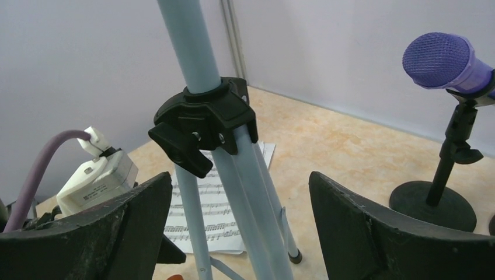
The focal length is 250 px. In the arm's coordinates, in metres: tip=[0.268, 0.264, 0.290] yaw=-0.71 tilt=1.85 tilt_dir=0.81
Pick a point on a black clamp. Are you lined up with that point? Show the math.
Black clamp: pixel (205, 125)
Spot straight below the gripper: (240, 176)
Gap right in the image ≈ -0.015 m
Gap up in the image ≈ 0.010 m
Image right, in the arm's axes = (cos(yaw), sin(yaw)) = (cos(-0.71), sin(-0.71)) = (0.758, -0.652)
Image up, in the arm's axes = (-sin(yaw), cos(yaw)) = (0.652, 0.758)
Move = gap right · image right + gap up · image up = -0.015 · (0.758, -0.652) + 0.010 · (0.652, 0.758) = (-0.005, 0.017) m
Goal = tip + move = (0.268, 0.264) + (-0.005, 0.017) = (0.263, 0.281) m
Distance to move = √((-0.005)² + 0.017²) = 0.018 m
Lined up (within 0.02 m)? 0.018 < 0.02, so yes
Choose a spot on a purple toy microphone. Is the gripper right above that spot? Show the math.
Purple toy microphone: pixel (446, 61)
Spot straight below the gripper: (240, 176)
Gap right in the image ≈ 0.174 m
Gap up in the image ≈ 0.095 m
Image right, in the arm's axes = (cos(yaw), sin(yaw)) = (cos(-0.71), sin(-0.71)) = (0.758, -0.652)
Image up, in the arm's axes = (-sin(yaw), cos(yaw)) = (0.652, 0.758)
Move = gap right · image right + gap up · image up = 0.174 · (0.758, -0.652) + 0.095 · (0.652, 0.758) = (0.194, -0.041) m
Goal = tip + move = (0.268, 0.264) + (0.194, -0.041) = (0.462, 0.223) m
Distance to move = √(0.194² + (-0.041)²) = 0.198 m
Lined up (within 0.02 m)? 0.198 ≥ 0.02, so no
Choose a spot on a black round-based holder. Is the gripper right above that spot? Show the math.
Black round-based holder: pixel (431, 204)
Spot straight below the gripper: (240, 176)
Gap right in the image ≈ 0.252 m
Gap up in the image ≈ 0.153 m, ignoring height (the point only appears below the landing spot because of the viewpoint)
Image right, in the arm's axes = (cos(yaw), sin(yaw)) = (cos(-0.71), sin(-0.71)) = (0.758, -0.652)
Image up, in the arm's axes = (-sin(yaw), cos(yaw)) = (0.652, 0.758)
Move = gap right · image right + gap up · image up = 0.252 · (0.758, -0.652) + 0.153 · (0.652, 0.758) = (0.291, -0.048) m
Goal = tip + move = (0.268, 0.264) + (0.291, -0.048) = (0.559, 0.216) m
Distance to move = √(0.291² + (-0.048)²) = 0.295 m
Lined up (within 0.02 m)? 0.295 ≥ 0.02, so no
